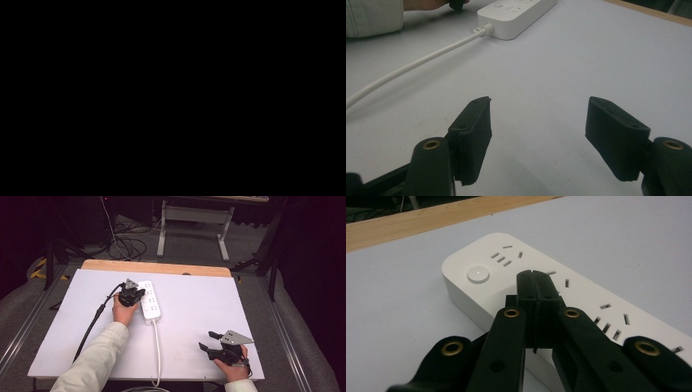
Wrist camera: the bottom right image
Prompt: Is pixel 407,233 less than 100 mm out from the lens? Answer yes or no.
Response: No.

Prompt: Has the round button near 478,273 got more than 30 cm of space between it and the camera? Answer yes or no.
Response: No.

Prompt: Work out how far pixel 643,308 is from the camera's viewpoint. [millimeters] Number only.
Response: 157

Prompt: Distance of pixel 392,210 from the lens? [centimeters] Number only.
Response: 136

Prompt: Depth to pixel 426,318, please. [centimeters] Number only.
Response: 14

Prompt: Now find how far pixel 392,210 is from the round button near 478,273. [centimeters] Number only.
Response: 169

